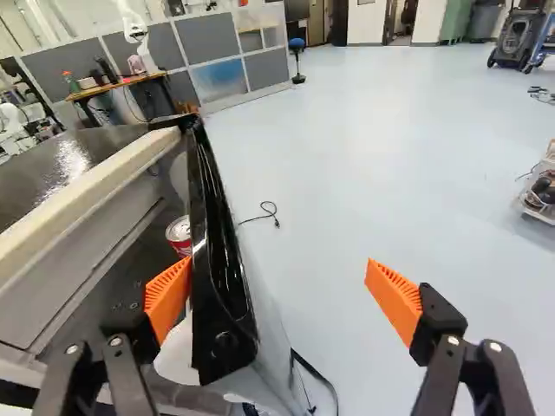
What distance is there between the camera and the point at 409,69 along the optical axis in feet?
12.201

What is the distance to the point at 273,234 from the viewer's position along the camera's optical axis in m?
1.266

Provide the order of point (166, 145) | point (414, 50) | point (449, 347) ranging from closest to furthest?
point (449, 347)
point (166, 145)
point (414, 50)

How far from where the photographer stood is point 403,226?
3.903ft

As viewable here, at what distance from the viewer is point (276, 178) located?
5.689 feet

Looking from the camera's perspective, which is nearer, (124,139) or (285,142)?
(124,139)

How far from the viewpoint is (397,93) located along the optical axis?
2884mm

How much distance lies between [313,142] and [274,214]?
1.105 metres

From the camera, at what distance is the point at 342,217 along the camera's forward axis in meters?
1.295

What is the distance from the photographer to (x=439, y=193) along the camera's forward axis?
1.345 meters

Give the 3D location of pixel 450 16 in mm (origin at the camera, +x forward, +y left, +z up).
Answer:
(4551, -3769, 4642)

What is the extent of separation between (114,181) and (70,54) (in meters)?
3.249

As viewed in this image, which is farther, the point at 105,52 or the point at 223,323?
the point at 105,52

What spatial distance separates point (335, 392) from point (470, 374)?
0.799 meters

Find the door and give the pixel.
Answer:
[209, 251]

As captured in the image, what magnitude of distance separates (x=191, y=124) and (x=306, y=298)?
0.824m

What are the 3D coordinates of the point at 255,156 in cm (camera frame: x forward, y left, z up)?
(206.8, 31.2, 60.5)

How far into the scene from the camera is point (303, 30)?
23.093 feet

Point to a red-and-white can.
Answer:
(180, 233)
